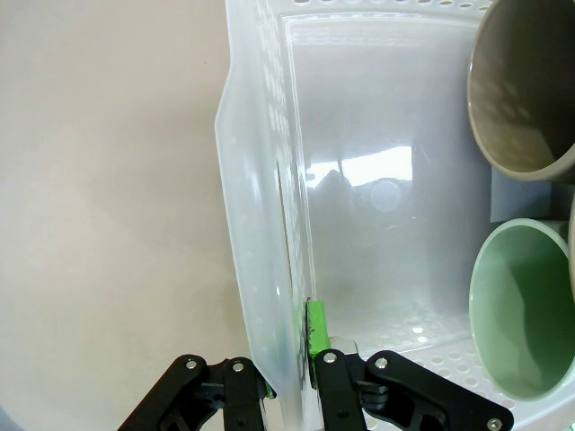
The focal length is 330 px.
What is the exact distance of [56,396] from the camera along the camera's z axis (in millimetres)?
232

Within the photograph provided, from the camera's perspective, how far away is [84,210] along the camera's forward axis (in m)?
0.18

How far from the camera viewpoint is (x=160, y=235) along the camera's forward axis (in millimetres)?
176

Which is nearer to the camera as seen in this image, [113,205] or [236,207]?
[236,207]

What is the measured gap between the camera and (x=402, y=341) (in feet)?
0.61

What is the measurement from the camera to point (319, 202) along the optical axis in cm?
16.7

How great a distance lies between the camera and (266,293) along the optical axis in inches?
3.39

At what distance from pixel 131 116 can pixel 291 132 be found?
0.09 metres

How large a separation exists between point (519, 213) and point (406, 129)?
91 millimetres

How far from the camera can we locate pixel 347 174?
0.536 ft

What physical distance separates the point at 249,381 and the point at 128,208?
12.8cm

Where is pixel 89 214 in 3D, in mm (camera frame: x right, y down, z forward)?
(-122, -4, 176)

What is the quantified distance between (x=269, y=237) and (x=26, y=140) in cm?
20.1

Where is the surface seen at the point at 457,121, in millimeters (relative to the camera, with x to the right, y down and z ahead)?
(94, -54, 157)

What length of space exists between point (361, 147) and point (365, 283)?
74mm

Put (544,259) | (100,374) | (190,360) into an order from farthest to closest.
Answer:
(100,374), (544,259), (190,360)

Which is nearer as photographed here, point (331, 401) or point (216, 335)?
point (331, 401)

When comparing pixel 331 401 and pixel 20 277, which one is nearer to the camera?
pixel 331 401

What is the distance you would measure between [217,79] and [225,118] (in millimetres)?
92

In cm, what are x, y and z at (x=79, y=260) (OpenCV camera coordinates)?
(-13.8, 2.7, 18.6)

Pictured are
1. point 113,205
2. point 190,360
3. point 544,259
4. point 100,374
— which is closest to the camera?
point 190,360

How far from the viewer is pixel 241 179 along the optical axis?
0.251 feet

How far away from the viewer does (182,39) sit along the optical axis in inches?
5.77
